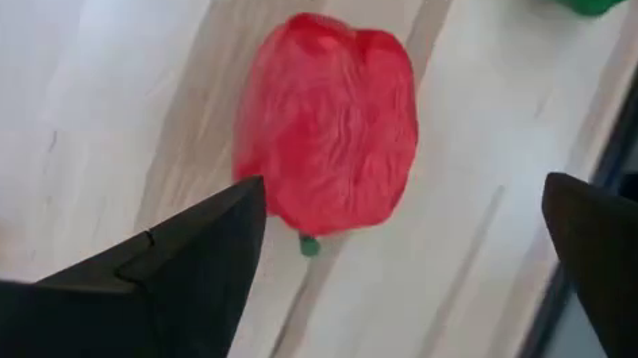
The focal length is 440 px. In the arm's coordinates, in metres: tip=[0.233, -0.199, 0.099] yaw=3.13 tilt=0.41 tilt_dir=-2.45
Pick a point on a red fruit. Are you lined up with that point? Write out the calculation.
Red fruit: pixel (326, 123)
Going straight down, the gripper lands at: (352, 163)
Error right in the image ≈ -0.008 m
Error up in the image ≈ 0.014 m
Image right, in the arm's axes = (cos(yaw), sin(yaw)) = (cos(3.13), sin(3.13)) = (-1.000, 0.012)
Image up, in the arm's axes = (-sin(yaw), cos(yaw)) = (-0.012, -1.000)
Move = error right * image right + error up * image up = -0.008 * (-1.000, 0.012) + 0.014 * (-0.012, -1.000) = (0.008, -0.014) m
Target = tip + move = (0.233, -0.199) + (0.008, -0.014) = (0.241, -0.213) m
Distance to move = sqrt(0.008^2 + (-0.014)^2) = 0.016 m
Lined up (within 0.02 m)? 0.016 < 0.02, so yes
